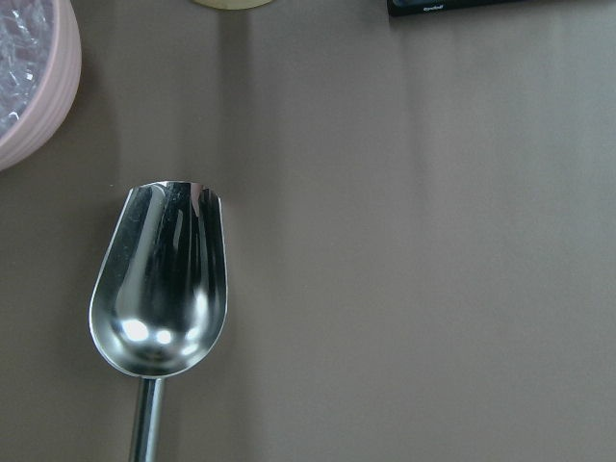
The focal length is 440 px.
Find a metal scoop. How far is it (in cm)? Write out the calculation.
Position in the image: (159, 297)
Edge pixels: (91, 299), (216, 339)
Span in the image = √((216 - 91)² + (339 - 299)²) = 131 px
Physical span ≈ 9.4 cm
Distance from the camera = focal length × physical span / span in the image = 440 × 9.4 / 131 = 31.6 cm
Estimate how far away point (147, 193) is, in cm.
34.4
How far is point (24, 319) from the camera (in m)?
0.358
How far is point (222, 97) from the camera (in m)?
0.366
